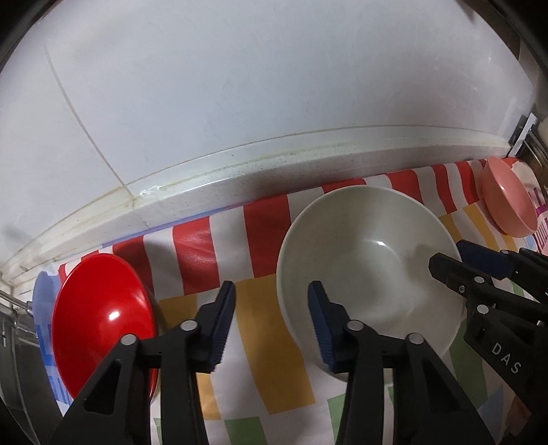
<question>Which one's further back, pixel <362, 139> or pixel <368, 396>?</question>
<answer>pixel <362, 139></answer>
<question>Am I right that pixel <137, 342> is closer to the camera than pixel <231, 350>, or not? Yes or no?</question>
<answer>yes</answer>
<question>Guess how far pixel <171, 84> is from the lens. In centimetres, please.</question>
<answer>9.7</answer>
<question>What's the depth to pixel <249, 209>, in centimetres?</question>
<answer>16.7</answer>
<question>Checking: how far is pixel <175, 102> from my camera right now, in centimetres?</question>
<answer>11.0</answer>
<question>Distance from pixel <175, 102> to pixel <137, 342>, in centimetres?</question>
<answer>13.9</answer>
